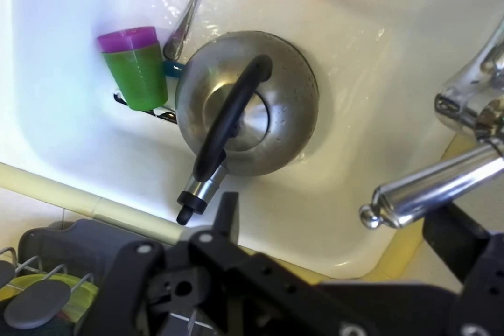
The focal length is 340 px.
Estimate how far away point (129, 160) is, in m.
0.481
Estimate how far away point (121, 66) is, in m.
0.446
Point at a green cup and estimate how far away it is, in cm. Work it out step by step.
Position in the image: (135, 66)
Edge pixels: (131, 50), (143, 110)
Span in the image = sqrt((143 - 131)^2 + (110 - 50)^2) = 61 px
Real span ≈ 8.4 cm
Depth = focal length * real span / span in the image = 340 * 8.4 / 61 = 46.8 cm
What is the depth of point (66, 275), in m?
0.372
